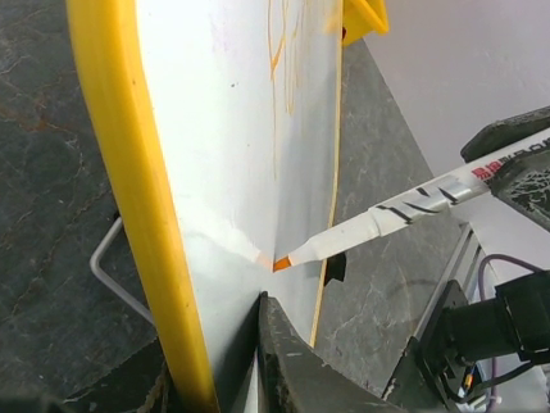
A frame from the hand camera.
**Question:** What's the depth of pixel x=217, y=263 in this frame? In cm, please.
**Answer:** The depth is 9.9 cm.

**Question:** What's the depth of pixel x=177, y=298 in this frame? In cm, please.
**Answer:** The depth is 7.7 cm.

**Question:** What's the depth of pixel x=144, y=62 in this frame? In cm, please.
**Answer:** The depth is 6.2 cm.

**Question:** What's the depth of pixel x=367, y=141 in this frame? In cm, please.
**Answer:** The depth is 64.0 cm.

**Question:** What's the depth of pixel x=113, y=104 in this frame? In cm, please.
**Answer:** The depth is 5.8 cm.

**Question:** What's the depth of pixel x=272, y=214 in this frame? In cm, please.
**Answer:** The depth is 15.8 cm.

